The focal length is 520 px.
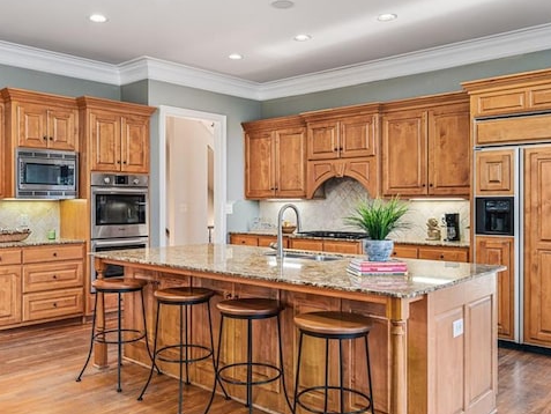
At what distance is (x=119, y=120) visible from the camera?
577 cm

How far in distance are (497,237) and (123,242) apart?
3.81 metres

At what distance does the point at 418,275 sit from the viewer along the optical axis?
289cm

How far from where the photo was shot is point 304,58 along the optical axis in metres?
5.98

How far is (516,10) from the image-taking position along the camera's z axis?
14.9 ft

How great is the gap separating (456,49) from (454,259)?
2197 millimetres

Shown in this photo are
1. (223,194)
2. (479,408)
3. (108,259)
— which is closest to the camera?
(479,408)

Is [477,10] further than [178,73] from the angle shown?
No

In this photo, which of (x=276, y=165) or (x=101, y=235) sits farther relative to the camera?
(x=276, y=165)

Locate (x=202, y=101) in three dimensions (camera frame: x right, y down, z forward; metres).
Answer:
(-0.93, -1.34, 6.57)

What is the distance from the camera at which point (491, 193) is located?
473 centimetres

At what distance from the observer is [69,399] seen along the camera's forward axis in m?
3.37

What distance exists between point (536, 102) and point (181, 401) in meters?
3.69

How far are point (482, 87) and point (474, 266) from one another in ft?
7.22

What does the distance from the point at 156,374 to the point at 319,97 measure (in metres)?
4.20

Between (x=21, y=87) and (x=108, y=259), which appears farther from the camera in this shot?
(x=21, y=87)

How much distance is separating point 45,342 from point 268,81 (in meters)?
4.30

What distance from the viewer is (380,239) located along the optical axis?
3.06m

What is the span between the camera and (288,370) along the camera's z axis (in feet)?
10.3

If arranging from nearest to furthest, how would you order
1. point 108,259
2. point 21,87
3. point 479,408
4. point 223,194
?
point 479,408, point 108,259, point 21,87, point 223,194

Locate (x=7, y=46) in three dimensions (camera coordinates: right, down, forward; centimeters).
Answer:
(-277, -165, 525)

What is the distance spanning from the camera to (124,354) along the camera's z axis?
4.28m

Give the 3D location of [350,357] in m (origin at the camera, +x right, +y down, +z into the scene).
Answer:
(0.40, 0.82, 2.85)
